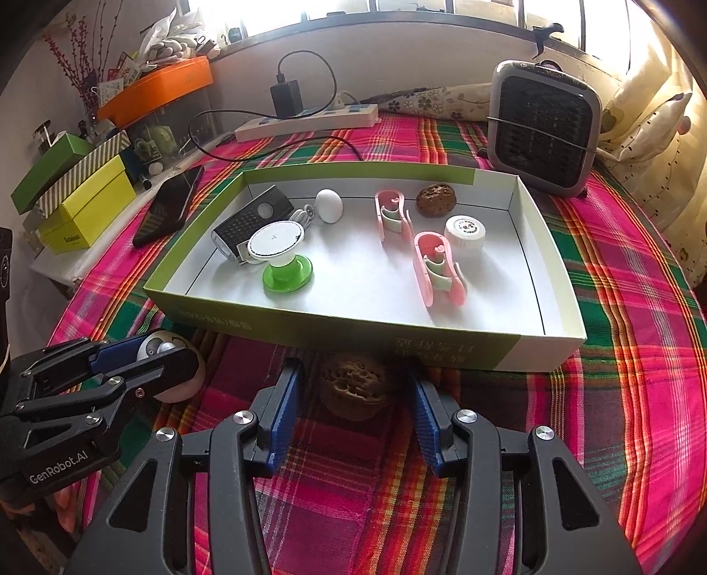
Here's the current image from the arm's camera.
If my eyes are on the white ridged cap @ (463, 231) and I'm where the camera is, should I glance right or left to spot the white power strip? left
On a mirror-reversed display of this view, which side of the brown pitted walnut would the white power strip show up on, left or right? right
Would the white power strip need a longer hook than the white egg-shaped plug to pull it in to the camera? yes
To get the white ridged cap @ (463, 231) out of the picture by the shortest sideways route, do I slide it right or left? right
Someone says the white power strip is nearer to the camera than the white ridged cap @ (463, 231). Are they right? no
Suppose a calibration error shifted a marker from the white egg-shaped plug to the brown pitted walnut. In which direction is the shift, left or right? right
